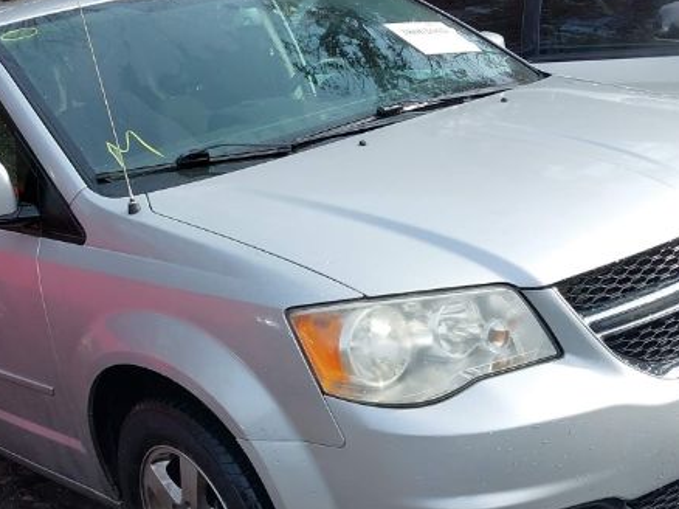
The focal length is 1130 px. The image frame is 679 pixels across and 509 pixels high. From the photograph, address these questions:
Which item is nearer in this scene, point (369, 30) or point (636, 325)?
point (636, 325)

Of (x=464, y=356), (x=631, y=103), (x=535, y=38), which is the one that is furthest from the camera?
(x=535, y=38)

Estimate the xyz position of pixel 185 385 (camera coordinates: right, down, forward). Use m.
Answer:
(-0.38, 0.32, 2.75)

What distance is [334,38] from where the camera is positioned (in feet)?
13.1

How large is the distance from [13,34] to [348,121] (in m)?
1.15

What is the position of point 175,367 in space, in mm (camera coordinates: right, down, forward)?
(-404, 278, 2758)

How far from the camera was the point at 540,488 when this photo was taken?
8.00 ft

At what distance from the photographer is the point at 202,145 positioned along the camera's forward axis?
3.35 m

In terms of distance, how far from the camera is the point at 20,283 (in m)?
3.35

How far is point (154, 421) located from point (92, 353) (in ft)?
0.95

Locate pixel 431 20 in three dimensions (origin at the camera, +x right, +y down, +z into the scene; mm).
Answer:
(346, -884, 4365)

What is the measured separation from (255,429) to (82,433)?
3.04 feet

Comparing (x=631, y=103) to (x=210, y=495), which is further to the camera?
(x=631, y=103)

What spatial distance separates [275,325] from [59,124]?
119 centimetres

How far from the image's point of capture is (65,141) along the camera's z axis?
10.8ft

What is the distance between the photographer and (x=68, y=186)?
317 centimetres

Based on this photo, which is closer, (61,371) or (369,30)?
(61,371)

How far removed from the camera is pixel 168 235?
285 centimetres

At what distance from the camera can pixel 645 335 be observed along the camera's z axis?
103 inches

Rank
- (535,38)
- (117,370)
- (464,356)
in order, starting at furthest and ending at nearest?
1. (535,38)
2. (117,370)
3. (464,356)

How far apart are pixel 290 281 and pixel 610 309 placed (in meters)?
0.72

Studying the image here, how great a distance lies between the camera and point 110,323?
2986mm

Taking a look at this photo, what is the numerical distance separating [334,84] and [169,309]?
48.7 inches
